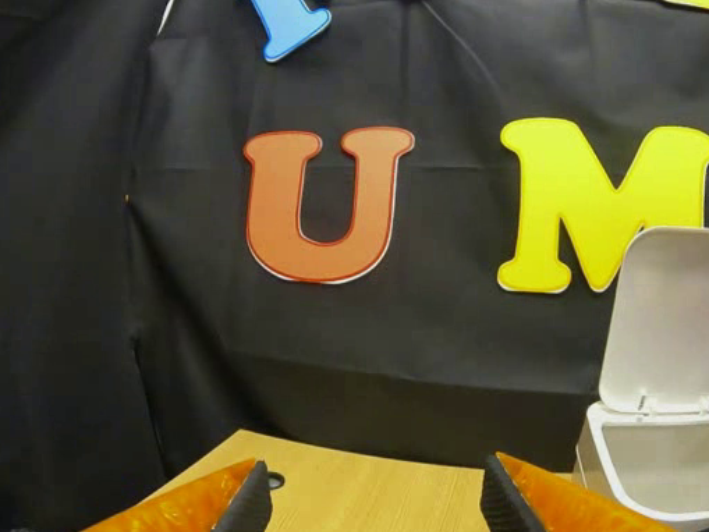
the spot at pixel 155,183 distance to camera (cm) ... 70.3
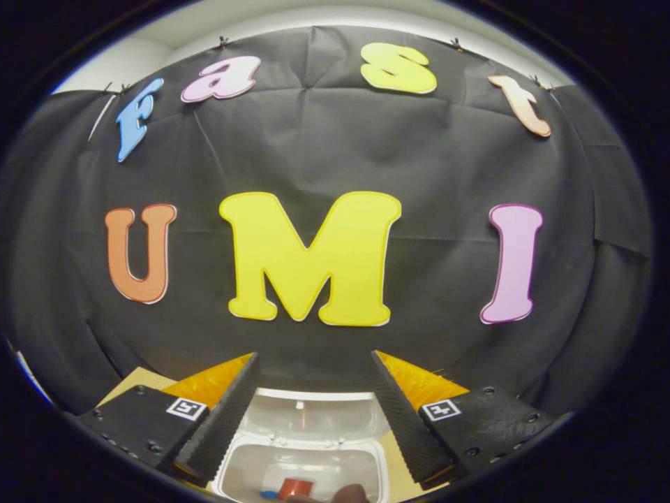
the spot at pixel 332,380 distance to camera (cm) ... 41.5
